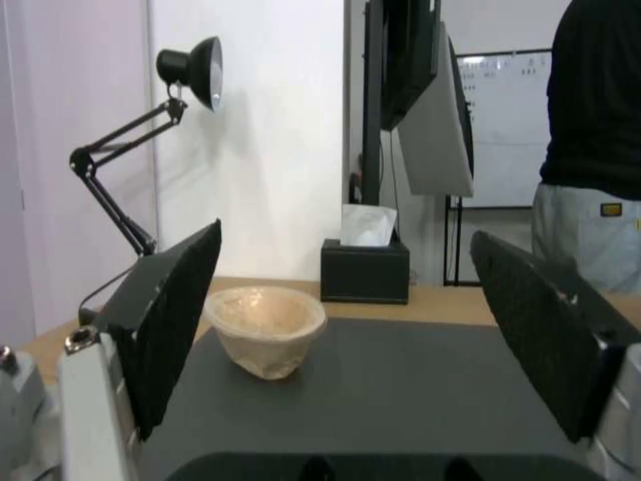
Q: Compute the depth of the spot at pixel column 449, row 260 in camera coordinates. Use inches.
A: Approximately 110.5in
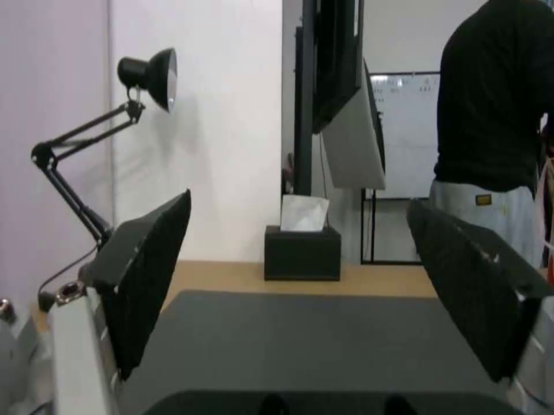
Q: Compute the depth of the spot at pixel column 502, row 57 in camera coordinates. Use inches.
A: Approximately 40.9in
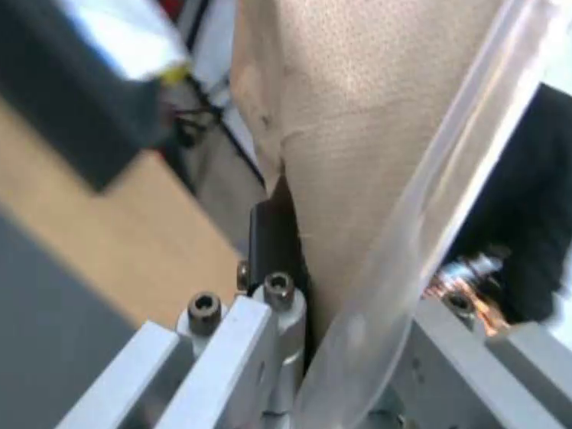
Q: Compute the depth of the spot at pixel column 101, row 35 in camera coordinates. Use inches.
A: Approximately 15.1in
